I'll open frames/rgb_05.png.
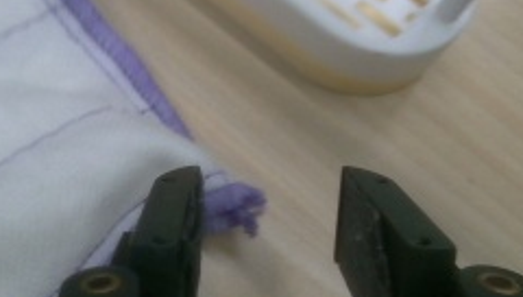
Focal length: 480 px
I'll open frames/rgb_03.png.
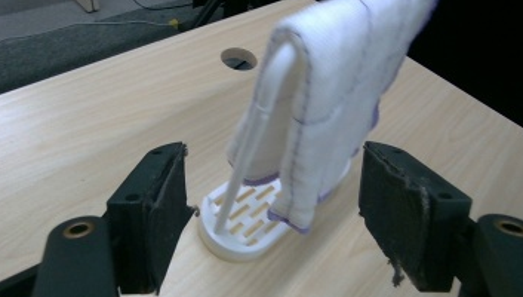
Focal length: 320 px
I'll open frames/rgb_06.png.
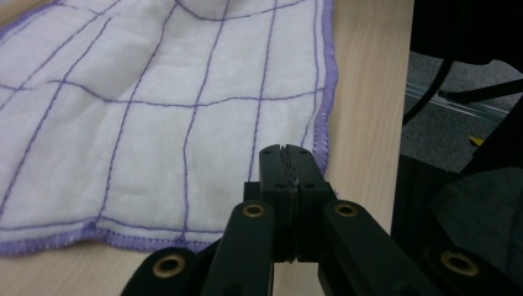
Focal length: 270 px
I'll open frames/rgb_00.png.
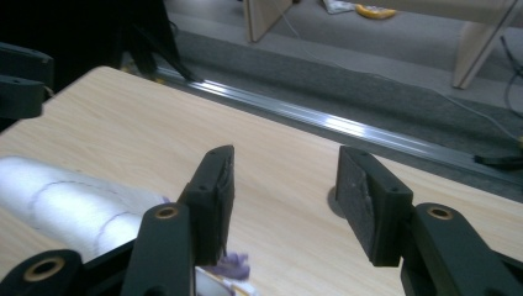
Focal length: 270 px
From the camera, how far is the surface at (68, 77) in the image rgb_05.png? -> About 14.9cm.
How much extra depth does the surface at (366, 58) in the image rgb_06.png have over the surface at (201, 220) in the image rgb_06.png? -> Estimated 9.3cm.
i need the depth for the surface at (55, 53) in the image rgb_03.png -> It's about 123.4cm away.
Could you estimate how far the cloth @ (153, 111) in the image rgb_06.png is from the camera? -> The camera is 17.4cm from the cloth @ (153, 111) in the image rgb_06.png.
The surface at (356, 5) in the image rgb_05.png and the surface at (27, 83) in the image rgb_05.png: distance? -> That's roughly 11.1cm.
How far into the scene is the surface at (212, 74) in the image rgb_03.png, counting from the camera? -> It's about 39.5cm away.
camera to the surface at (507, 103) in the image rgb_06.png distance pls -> The surface at (507, 103) in the image rgb_06.png sits about 124.0cm away.
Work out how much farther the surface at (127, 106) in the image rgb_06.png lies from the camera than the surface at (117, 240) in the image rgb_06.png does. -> Roughly 4.6cm.
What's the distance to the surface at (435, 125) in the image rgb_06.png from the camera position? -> 114.0cm or so.
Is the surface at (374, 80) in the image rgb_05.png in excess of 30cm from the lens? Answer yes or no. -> No
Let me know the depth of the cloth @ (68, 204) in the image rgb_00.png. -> It's 12.9cm away.
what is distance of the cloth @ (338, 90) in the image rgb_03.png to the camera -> About 14.5cm from the camera.
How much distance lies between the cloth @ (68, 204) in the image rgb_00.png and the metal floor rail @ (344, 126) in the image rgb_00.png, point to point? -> It comes to 120.2cm.
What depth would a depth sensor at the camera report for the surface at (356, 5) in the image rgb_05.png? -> That's 16.5cm.
